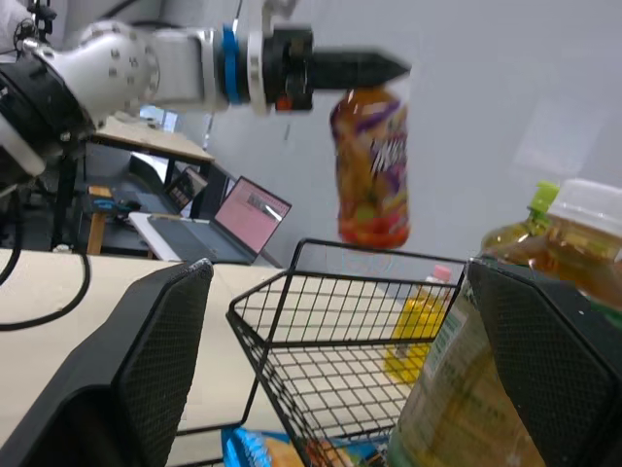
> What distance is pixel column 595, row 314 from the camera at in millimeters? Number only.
68
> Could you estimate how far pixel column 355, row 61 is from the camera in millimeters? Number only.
261
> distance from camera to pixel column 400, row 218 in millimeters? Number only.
309
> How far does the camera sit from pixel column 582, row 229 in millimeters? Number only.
130
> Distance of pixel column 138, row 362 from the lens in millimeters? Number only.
61
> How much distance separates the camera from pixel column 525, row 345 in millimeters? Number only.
77
